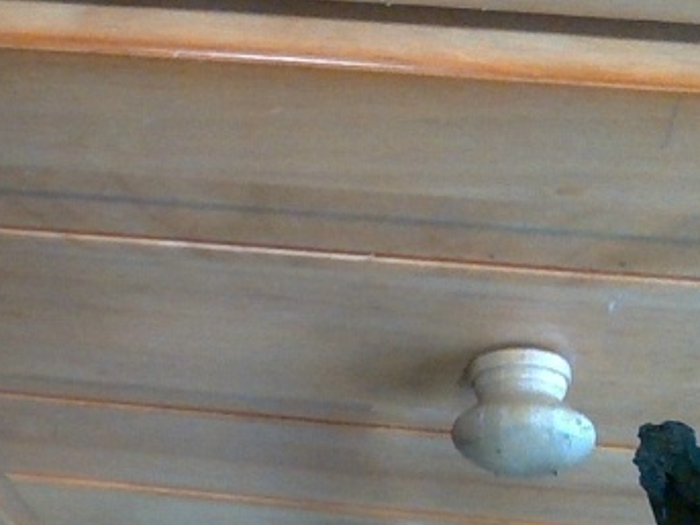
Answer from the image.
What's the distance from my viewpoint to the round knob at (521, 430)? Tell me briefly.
I'd estimate 5.2 in.
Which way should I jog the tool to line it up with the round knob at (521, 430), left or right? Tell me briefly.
For the round knob at (521, 430), it's right.
